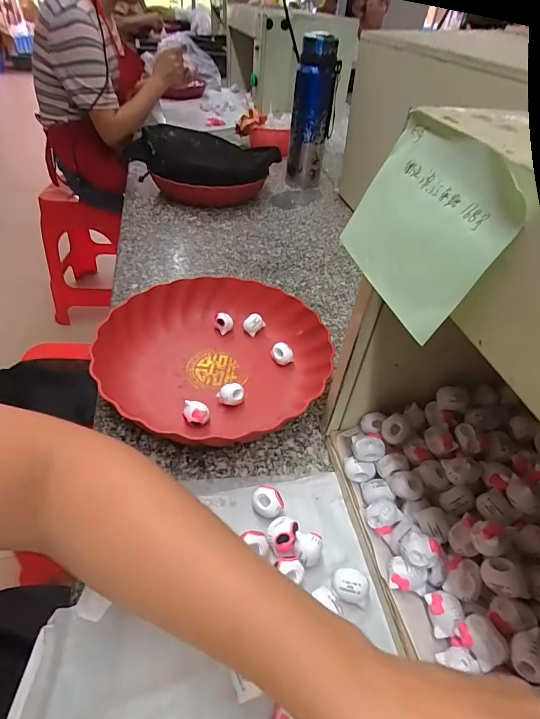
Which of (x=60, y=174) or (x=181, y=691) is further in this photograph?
(x=60, y=174)

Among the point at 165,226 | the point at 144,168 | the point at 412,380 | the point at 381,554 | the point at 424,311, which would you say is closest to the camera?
the point at 424,311

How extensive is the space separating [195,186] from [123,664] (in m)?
0.71

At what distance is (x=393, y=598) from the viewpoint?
0.27 metres

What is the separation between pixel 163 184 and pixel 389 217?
682mm

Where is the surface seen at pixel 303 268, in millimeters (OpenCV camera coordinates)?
(55, -150, 636)

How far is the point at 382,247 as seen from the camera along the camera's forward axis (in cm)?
20.5

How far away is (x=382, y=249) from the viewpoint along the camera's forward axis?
20.4 centimetres

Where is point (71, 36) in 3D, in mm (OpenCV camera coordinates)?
(-439, -713, 853)

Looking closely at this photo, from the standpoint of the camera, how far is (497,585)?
0.784 ft

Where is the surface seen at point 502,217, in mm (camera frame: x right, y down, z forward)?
(88, -54, 147)

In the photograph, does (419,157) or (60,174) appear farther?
(60,174)

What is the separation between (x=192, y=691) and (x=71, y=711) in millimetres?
67

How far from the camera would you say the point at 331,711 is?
14.8cm

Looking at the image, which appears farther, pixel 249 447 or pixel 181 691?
pixel 249 447

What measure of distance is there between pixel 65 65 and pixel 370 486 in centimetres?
123.4

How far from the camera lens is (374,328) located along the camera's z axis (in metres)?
0.28

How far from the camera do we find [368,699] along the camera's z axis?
148 mm

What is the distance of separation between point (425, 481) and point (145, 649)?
230 mm

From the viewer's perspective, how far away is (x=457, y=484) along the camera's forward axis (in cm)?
29.2

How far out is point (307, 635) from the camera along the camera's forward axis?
0.17 meters

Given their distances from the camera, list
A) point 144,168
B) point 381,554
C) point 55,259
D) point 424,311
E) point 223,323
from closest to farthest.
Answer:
point 424,311, point 381,554, point 223,323, point 144,168, point 55,259

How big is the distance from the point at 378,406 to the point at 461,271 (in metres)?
0.20
